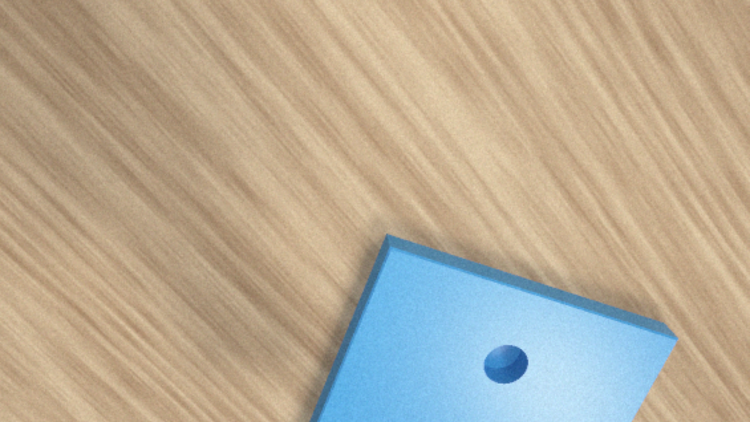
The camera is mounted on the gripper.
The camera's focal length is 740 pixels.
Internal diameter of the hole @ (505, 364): 1.2 cm
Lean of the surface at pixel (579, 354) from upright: 90 deg
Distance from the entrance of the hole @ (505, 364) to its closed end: 0.7 cm
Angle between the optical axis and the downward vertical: 22 deg
